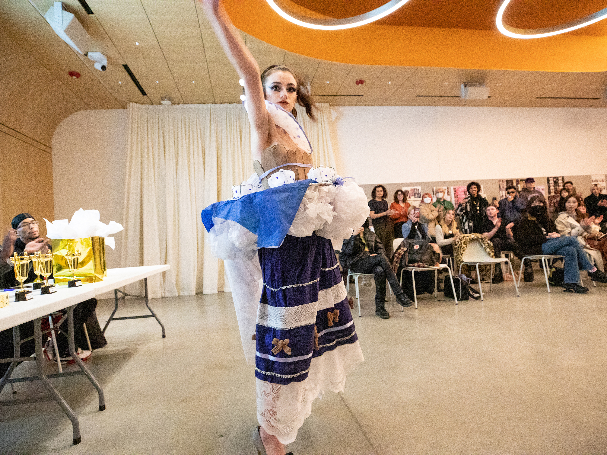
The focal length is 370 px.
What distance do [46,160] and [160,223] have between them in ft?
6.21

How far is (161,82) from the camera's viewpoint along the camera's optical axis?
5.04 meters

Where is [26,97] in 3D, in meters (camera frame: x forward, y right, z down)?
(4.67, -3.54, -1.66)

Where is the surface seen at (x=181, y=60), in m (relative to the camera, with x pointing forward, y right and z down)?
(4.49, -1.49, -2.03)

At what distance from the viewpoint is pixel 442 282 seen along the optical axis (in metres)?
5.22

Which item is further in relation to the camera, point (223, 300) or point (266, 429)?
point (223, 300)

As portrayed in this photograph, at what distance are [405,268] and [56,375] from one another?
3234 millimetres

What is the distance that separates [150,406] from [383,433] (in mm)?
1146

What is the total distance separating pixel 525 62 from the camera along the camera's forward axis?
5.32 m

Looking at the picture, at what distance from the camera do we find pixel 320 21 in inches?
162

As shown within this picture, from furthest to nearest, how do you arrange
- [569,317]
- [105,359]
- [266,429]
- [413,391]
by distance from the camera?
[569,317], [105,359], [413,391], [266,429]

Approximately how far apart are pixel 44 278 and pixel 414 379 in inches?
98.8

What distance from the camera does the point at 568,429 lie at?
1.45 m

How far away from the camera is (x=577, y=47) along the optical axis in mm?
5509

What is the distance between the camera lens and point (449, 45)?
16.6ft

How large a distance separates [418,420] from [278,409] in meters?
0.70

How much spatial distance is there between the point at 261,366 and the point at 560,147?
26.0 feet

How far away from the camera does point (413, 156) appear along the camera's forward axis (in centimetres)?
659

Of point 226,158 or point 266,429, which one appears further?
point 226,158

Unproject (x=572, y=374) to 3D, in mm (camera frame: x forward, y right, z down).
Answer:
(1994, 1413, 772)

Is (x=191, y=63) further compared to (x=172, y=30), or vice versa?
(x=191, y=63)

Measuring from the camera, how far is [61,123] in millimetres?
5773

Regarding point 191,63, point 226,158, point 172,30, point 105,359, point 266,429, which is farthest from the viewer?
point 226,158
